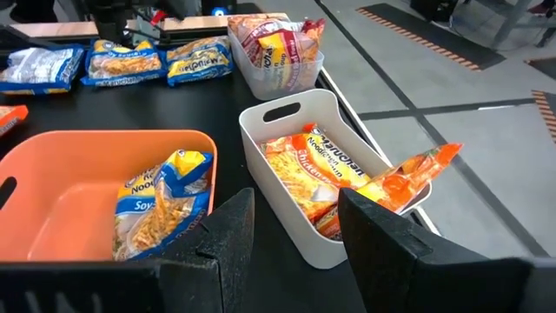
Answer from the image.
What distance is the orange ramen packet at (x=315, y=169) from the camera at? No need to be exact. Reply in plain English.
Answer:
Close to 13 inches.
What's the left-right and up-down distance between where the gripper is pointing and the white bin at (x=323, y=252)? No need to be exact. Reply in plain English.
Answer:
Jog 1 inch right and 4 inches down.
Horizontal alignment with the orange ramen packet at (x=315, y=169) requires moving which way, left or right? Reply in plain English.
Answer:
For the orange ramen packet at (x=315, y=169), it's right.
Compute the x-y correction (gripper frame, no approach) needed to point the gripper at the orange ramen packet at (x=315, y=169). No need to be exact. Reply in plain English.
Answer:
Go 1 inch right and 3 inches down.
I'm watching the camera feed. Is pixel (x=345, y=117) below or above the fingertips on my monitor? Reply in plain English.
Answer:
Pixel (x=345, y=117) appears above the fingertips in the photo.
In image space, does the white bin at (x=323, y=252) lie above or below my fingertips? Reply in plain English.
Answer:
The white bin at (x=323, y=252) appears below the fingertips in the frame.
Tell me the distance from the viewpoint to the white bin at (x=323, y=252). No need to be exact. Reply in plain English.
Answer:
Depth: 10 inches.
